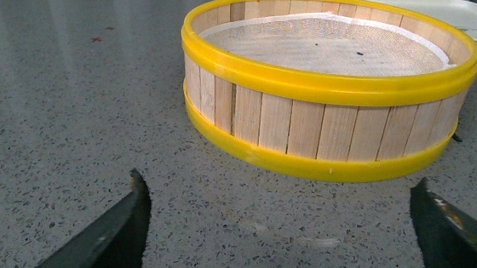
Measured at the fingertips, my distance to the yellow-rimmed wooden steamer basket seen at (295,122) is nine centimetres.
